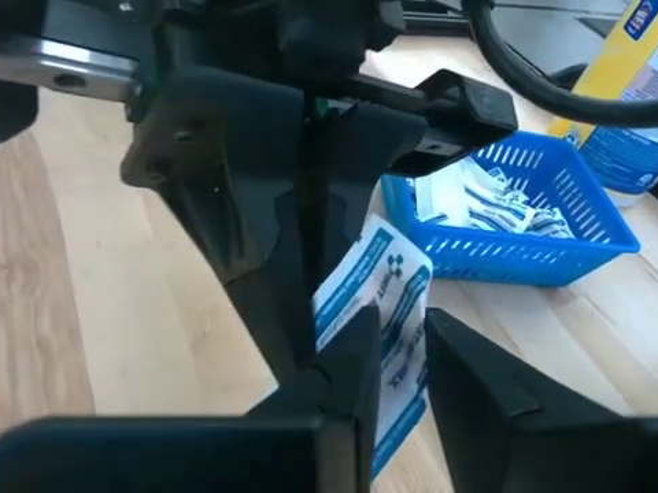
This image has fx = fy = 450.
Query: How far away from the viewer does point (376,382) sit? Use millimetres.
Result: 78
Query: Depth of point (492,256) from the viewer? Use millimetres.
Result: 260
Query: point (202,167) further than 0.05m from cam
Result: Yes
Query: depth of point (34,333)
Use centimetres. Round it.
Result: 21
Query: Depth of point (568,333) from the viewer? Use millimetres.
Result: 269
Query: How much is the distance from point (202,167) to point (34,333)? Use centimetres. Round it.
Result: 15
